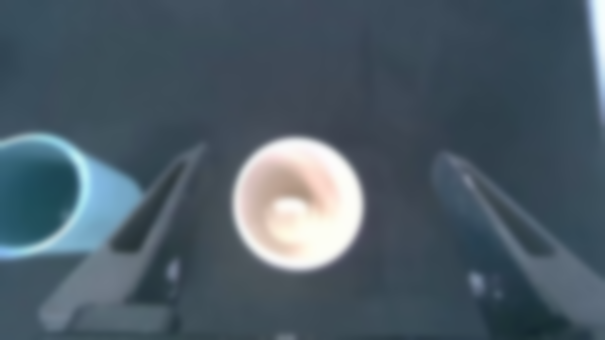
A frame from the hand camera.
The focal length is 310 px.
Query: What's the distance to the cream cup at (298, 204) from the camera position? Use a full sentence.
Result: Along the camera's viewing axis, the cream cup at (298, 204) is 28.2 cm out.
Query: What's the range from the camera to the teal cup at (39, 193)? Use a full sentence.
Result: From where the picture was taken, the teal cup at (39, 193) is about 22.8 cm away.
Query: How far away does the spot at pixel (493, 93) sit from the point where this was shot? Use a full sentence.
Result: The scene depth at the spot at pixel (493, 93) is 33.2 cm.
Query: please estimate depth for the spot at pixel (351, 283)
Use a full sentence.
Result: Along the camera's viewing axis, the spot at pixel (351, 283) is 27.4 cm out.
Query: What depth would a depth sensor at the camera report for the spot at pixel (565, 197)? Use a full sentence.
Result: The distance from the camera to the spot at pixel (565, 197) is 30.6 cm.
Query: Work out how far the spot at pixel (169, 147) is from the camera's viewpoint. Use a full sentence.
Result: The distance from the camera to the spot at pixel (169, 147) is 29.6 cm.
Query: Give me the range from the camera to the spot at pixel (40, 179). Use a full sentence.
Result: Along the camera's viewing axis, the spot at pixel (40, 179) is 22.3 cm out.
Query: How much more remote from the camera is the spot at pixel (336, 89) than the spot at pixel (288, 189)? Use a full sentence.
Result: Along the optical axis, the spot at pixel (336, 89) is offset behind the spot at pixel (288, 189) by 4.8 cm.
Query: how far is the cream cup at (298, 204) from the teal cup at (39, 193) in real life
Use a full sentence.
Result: Taking depth into account, the teal cup at (39, 193) and the cream cup at (298, 204) are 20.2 cm apart.
